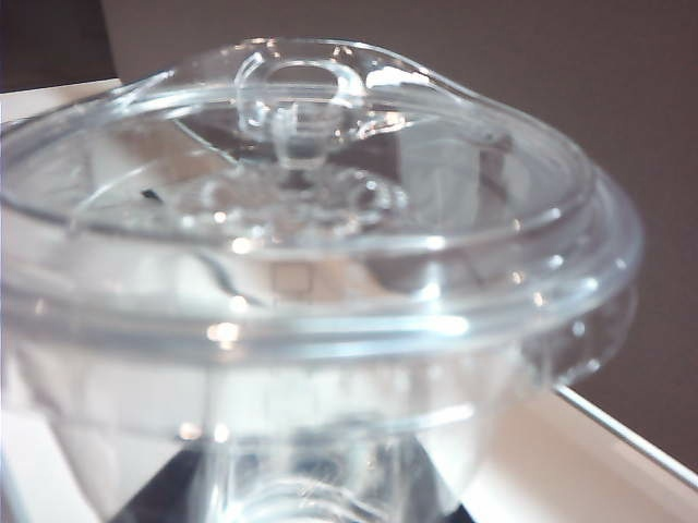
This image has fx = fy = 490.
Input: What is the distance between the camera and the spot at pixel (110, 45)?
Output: Roughly 880 mm from the viewpoint.
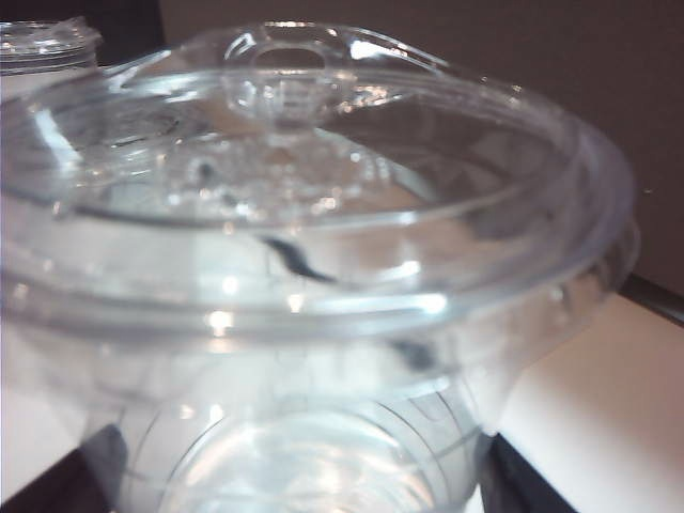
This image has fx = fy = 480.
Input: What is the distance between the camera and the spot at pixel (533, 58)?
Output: Roughly 279 mm from the viewpoint.
